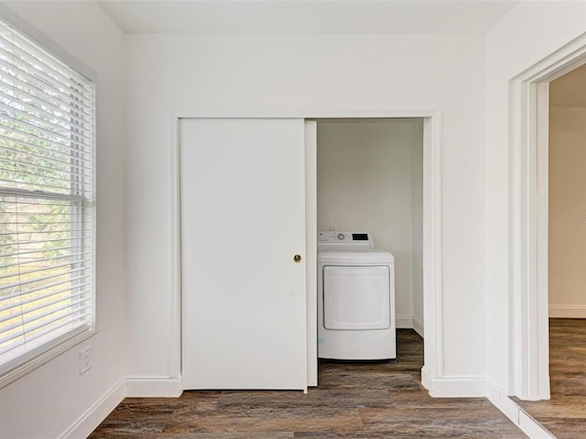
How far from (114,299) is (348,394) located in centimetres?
160

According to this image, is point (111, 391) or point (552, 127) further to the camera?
point (552, 127)

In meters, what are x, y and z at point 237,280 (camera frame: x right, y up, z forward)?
(-0.36, -0.40, 2.27)

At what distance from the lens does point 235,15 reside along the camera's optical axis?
2.03 m

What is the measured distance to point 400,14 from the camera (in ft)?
6.62

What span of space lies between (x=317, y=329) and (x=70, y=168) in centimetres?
186

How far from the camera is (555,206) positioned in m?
3.77

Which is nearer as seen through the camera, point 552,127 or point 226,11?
point 226,11

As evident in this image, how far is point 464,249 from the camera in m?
2.25

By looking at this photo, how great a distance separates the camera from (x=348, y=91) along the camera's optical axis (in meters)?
2.24

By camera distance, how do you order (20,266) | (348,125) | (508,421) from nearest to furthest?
(20,266) → (508,421) → (348,125)

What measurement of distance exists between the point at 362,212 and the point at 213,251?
1761mm

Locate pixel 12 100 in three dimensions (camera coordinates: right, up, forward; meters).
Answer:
(-1.12, 0.48, 1.37)

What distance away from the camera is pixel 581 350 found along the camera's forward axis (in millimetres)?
2808

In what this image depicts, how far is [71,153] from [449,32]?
2341mm

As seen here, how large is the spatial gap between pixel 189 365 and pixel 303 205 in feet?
4.24

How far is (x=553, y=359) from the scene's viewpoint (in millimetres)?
2634

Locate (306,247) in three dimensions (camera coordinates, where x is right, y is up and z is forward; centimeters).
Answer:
(9, -19, 233)

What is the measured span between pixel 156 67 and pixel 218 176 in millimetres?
800

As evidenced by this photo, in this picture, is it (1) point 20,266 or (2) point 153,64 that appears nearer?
(1) point 20,266

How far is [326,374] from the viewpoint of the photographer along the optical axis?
253 cm

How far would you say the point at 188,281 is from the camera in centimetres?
226

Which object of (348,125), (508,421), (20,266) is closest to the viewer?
(20,266)
